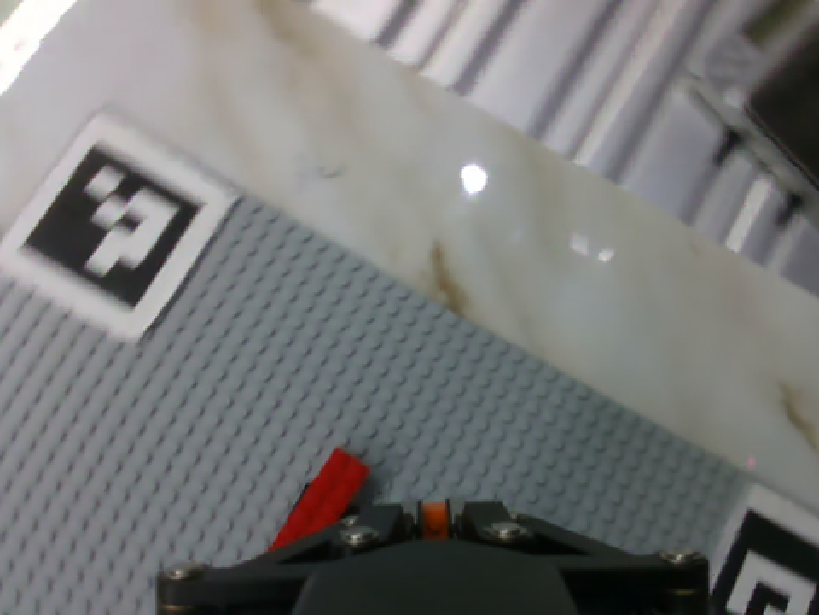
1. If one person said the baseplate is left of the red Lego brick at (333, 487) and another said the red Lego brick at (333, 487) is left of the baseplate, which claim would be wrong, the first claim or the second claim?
the second claim
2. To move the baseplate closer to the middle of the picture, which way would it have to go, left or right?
right
